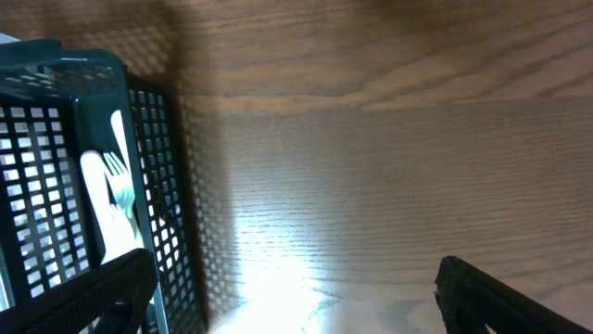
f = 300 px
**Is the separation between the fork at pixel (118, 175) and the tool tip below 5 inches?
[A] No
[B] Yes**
[A] No

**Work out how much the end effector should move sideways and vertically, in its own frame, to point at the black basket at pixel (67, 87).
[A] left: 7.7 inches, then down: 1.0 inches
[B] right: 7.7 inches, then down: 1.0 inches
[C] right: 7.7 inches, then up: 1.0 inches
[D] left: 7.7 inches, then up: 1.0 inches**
[D] left: 7.7 inches, then up: 1.0 inches

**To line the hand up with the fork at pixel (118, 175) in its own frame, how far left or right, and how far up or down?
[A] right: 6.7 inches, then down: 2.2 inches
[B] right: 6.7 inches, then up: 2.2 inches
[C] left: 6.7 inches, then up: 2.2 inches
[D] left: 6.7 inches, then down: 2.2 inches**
[D] left: 6.7 inches, then down: 2.2 inches

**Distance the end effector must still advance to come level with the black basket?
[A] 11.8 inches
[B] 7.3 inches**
[B] 7.3 inches

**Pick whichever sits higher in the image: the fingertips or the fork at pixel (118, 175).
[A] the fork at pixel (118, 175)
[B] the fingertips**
[A] the fork at pixel (118, 175)

